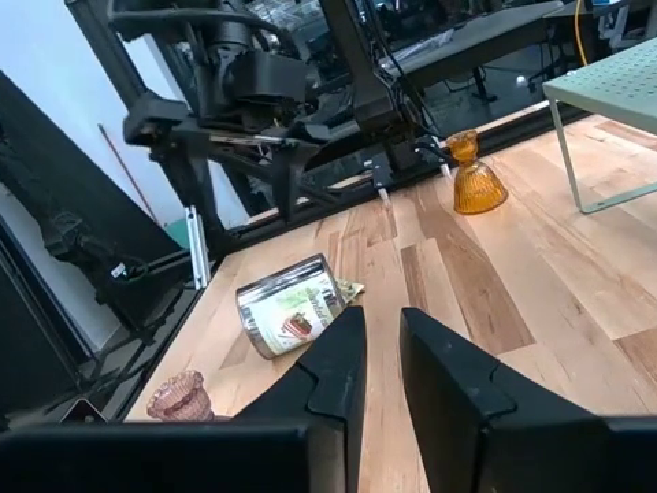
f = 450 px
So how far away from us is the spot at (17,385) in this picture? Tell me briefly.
Roughly 2483 millimeters.
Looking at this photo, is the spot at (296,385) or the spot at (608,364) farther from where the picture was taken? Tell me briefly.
The more distant is the spot at (608,364).
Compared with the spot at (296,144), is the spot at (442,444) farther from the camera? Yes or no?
no
